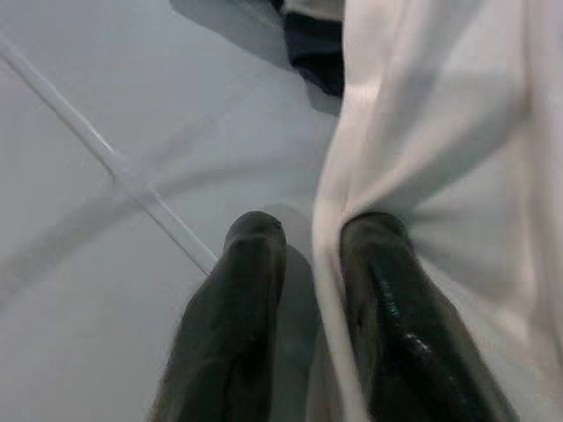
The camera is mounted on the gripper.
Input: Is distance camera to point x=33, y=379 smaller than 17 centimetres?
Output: Yes
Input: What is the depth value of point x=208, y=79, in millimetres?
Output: Close to 140 millimetres.
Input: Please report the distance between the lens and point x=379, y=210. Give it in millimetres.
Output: Somewhere near 93 millimetres.
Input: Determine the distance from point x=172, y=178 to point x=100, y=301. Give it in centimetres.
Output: I get 4.2 centimetres.
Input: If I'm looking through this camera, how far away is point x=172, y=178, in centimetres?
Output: 11.5 centimetres or so.
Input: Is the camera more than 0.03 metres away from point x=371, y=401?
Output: Yes
